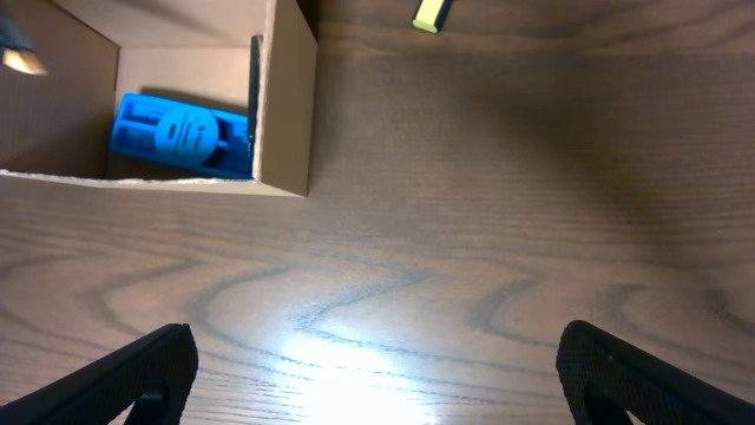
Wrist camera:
sideways and up-down TCP shift to the box at (x=156, y=47) ... Left by 0.199m; up by 0.063m
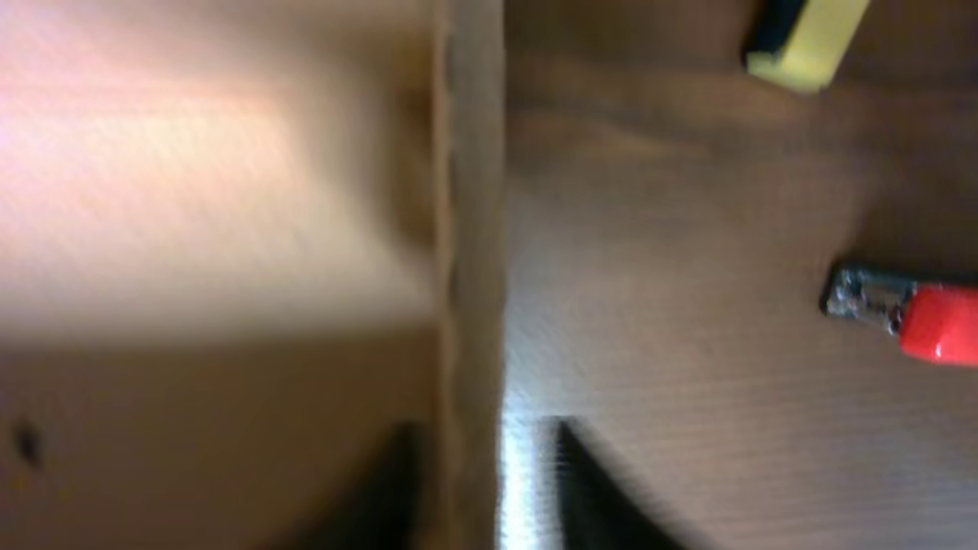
sideways and up-down TCP shift to the yellow highlighter at (x=806, y=29) ... Right by 0.086m; up by 0.076m
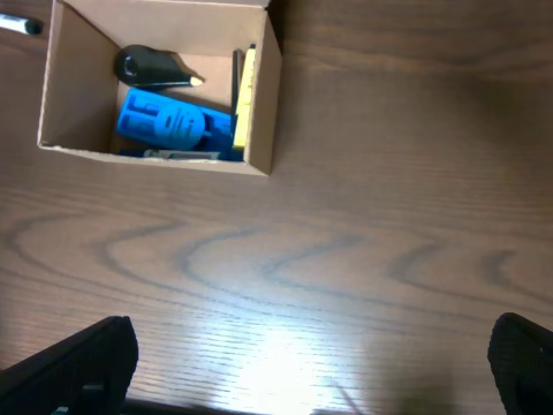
sideways and up-down TCP shift to the box at (x=199, y=28) ... Left by 0.109m; up by 0.078m
